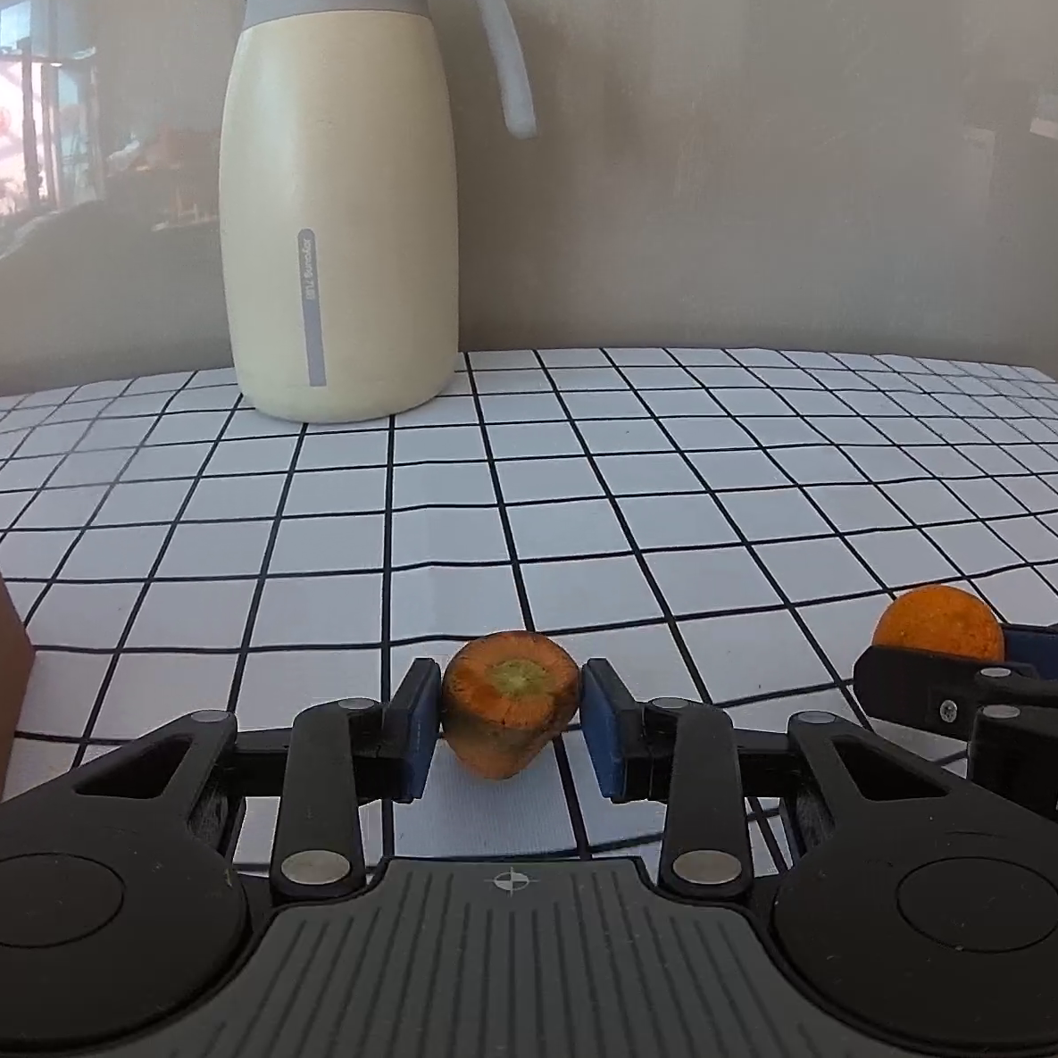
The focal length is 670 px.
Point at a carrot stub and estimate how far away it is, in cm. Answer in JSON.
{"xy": [510, 688], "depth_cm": 14.0}
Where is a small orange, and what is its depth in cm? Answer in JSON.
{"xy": [946, 620], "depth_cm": 14.5}
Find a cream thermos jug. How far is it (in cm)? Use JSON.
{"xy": [336, 137], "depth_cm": 27.1}
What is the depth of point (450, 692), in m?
0.143
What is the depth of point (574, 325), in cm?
47.5
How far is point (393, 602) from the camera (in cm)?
22.7
